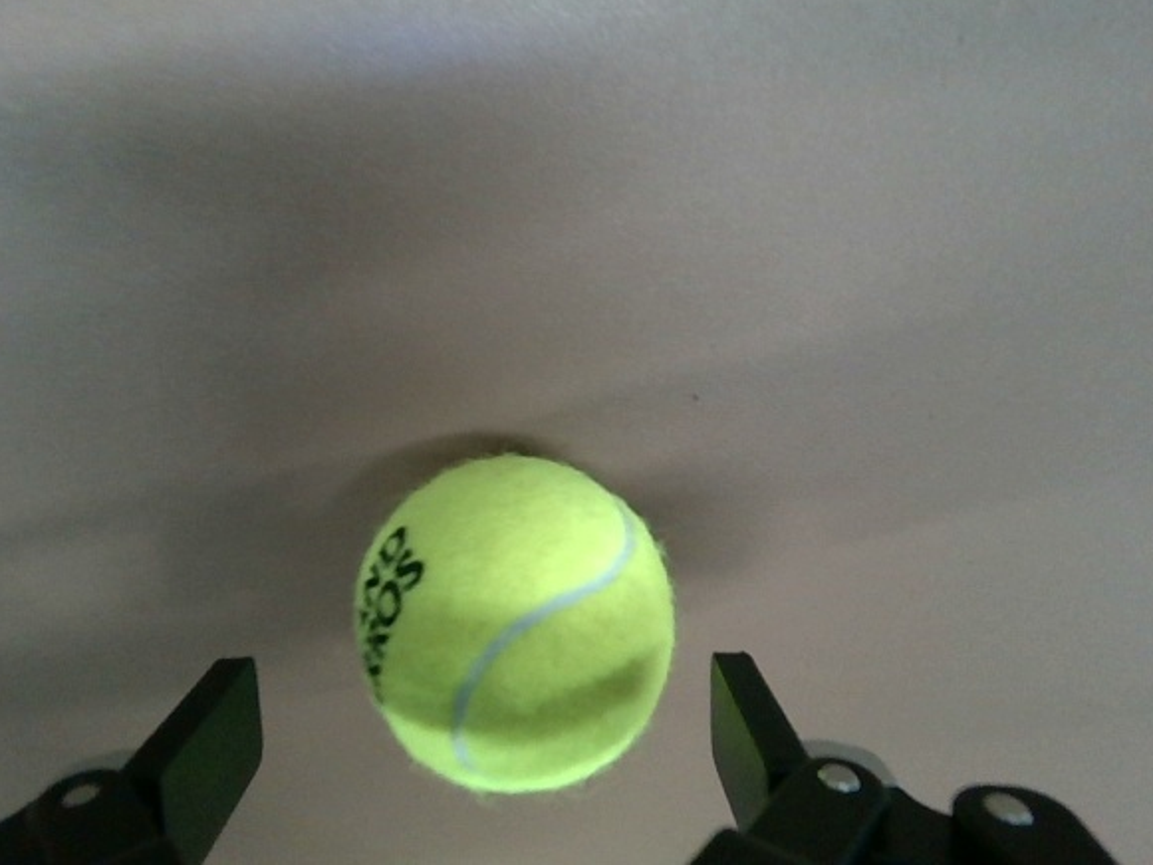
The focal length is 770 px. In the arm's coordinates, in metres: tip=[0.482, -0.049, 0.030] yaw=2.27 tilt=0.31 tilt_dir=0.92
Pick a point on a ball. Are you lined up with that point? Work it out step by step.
Ball: at (516, 592)
Going straight down, the gripper lands at: (485, 671)
Error right in the image ≈ 0.006 m
Error up in the image ≈ 0.038 m
Image right, in the arm's axes = (cos(yaw), sin(yaw)) = (cos(2.27), sin(2.27)) = (-0.644, 0.765)
Image up, in the arm's axes = (-sin(yaw), cos(yaw)) = (-0.765, -0.644)
Move = error right · image right + error up · image up = 0.006 · (-0.644, 0.765) + 0.038 · (-0.765, -0.644) = (-0.033, -0.020) m
New position = tip + move = (0.482, -0.049) + (-0.033, -0.020) = (0.449, -0.069) m
Distance to move = √((-0.033)² + (-0.020)²) = 0.039 m
Lined up (within 0.02 m)? 0.039 ≥ 0.02, so no
